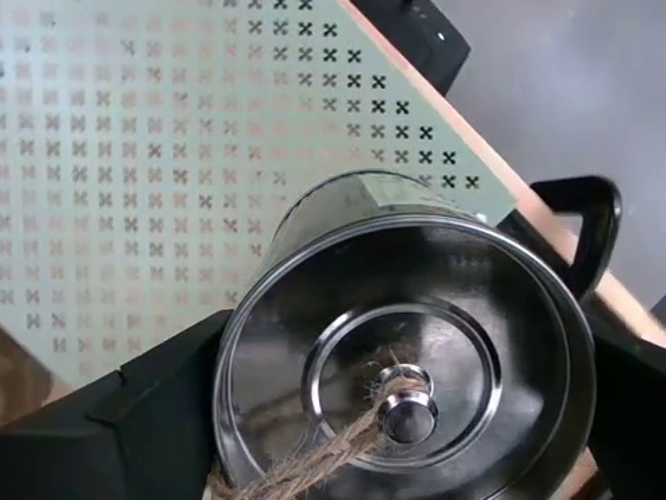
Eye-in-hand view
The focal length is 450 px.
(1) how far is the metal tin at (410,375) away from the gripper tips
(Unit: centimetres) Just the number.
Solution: 2.6
